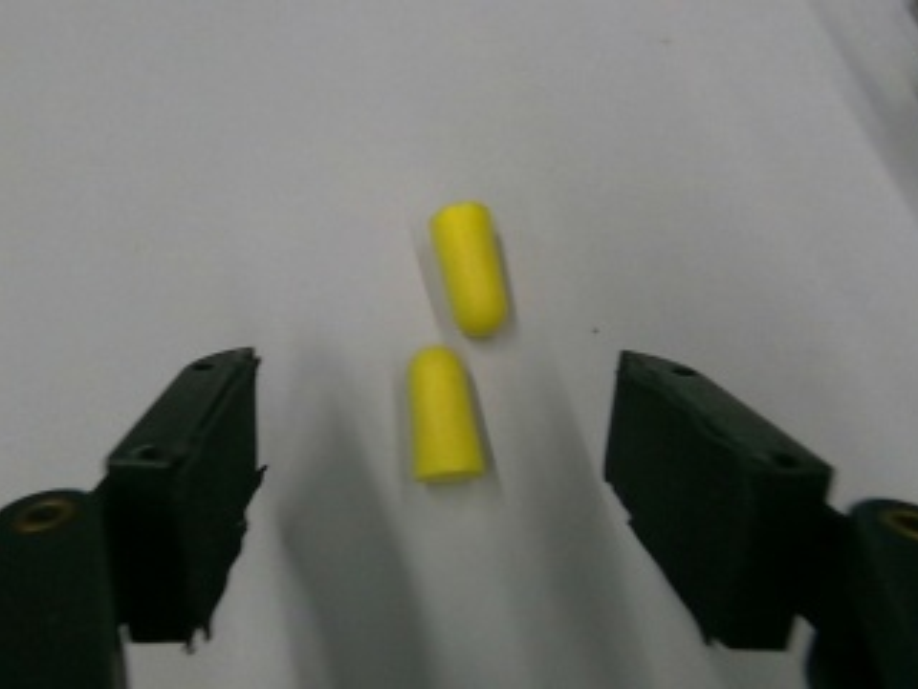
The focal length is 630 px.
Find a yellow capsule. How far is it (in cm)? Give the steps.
Position in the image: (463, 236)
Endpoints: (455, 204), (487, 335)
Apparent size = √((487 − 455)² + (335 − 204)²) = 135 px
True size ≈ 2.6 cm
Distance from the camera = focal length × true size ÷ apparent size = 630 × 2.6 ÷ 135 = 12.1 cm
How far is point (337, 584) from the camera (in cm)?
11.2
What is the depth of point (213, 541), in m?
0.07
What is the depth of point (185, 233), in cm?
13.7
